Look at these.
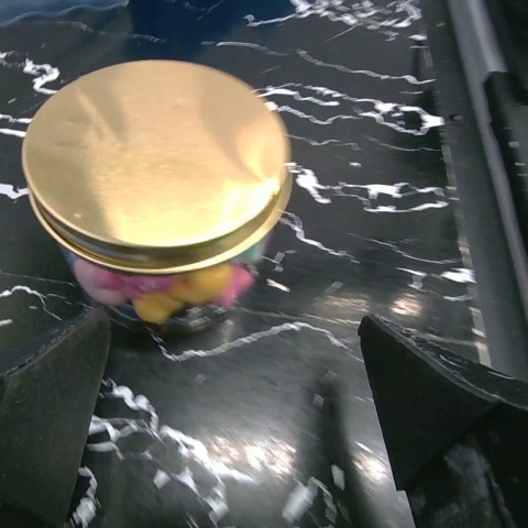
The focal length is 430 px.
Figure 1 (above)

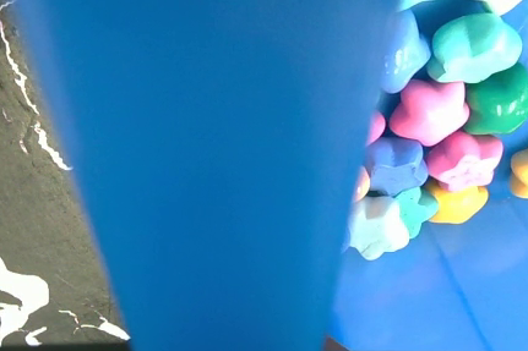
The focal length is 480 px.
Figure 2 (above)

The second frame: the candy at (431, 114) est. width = 1 in
